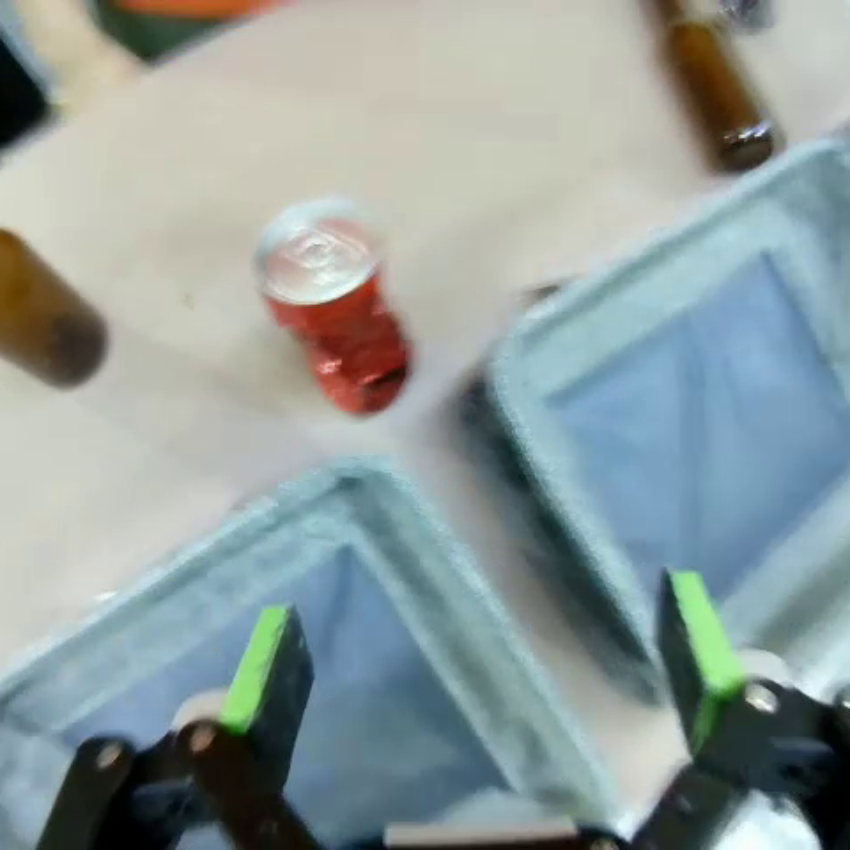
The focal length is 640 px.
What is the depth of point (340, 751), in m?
0.318
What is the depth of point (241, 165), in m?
0.382
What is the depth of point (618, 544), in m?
0.336
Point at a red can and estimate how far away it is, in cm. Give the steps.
Pixel: (333, 309)
Opposite edges: (283, 327), (383, 292)
Size in the image = sqrt((383 - 283)**2 + (327 - 292)**2) = 106 px
True size ~ 4.3 cm
Depth = focal length * true size / size in the image = 640 * 4.3 / 106 = 26.0 cm
